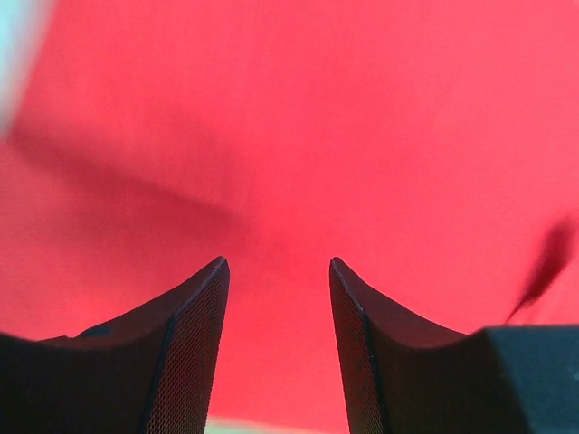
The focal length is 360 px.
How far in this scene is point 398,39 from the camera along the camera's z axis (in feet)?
0.674

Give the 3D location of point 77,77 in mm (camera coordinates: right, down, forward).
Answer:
(-97, -65, 159)

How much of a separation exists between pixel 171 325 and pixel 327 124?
155mm

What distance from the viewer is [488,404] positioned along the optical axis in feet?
0.115

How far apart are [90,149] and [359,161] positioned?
14.6 cm

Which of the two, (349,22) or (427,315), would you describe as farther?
(427,315)

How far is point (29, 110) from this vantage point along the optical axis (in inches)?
6.13

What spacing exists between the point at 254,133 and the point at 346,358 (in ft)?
0.424

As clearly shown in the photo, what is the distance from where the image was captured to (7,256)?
166mm

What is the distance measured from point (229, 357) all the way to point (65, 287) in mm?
99

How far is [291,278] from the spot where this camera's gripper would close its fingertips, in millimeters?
70

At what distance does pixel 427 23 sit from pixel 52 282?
0.823 ft

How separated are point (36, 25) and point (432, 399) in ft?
0.641

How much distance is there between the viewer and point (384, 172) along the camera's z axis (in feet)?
0.731

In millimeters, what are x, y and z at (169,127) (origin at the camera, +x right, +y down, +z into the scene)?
(-61, -47, 177)

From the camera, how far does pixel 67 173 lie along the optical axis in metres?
0.166

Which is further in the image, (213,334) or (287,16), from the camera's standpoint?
(287,16)

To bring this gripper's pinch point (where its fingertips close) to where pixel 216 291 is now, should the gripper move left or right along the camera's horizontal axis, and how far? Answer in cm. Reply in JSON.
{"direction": "left", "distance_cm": 2.0}

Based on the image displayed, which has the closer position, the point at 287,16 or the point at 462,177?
the point at 287,16

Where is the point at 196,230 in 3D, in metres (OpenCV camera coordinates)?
(-0.051, 0.005, 0.190)

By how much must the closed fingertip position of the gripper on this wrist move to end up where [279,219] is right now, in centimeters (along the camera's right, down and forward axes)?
(-0.1, -2.0, 5.7)

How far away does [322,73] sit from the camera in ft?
0.645

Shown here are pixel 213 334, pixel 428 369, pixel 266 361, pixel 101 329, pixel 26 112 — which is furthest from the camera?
pixel 266 361

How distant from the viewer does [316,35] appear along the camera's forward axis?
19.0 cm

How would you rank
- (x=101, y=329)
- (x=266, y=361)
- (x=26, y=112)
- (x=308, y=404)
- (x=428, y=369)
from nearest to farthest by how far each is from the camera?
1. (x=428, y=369)
2. (x=101, y=329)
3. (x=26, y=112)
4. (x=266, y=361)
5. (x=308, y=404)

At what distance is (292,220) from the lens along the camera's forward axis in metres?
0.209

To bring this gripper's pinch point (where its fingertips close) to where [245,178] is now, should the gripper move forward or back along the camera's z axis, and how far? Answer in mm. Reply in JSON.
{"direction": "forward", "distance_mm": 45}
